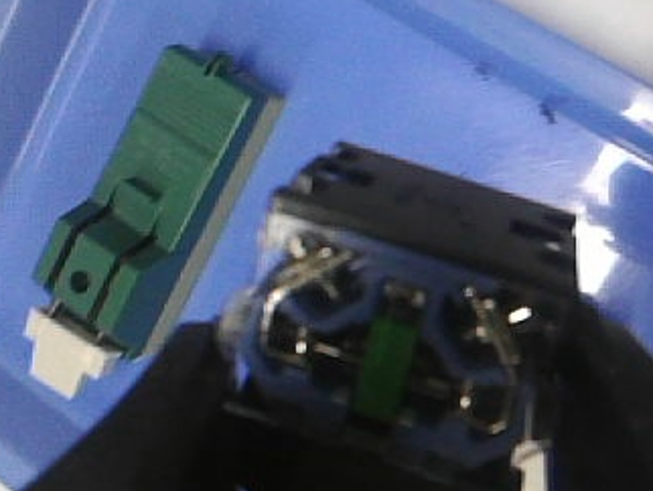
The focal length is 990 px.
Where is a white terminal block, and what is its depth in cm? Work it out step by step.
Position in the image: (67, 358)
Edges: (27, 336), (99, 378)
Apparent size = √((99 − 27)² + (378 − 336)²) = 83 px
Real size ≈ 3.3 cm
Distance from the camera = focal length × real size ÷ apparent size = 990 × 3.3 ÷ 83 = 39.4 cm
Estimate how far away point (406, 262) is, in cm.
10.8
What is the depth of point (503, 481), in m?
0.107
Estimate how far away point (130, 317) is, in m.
0.374
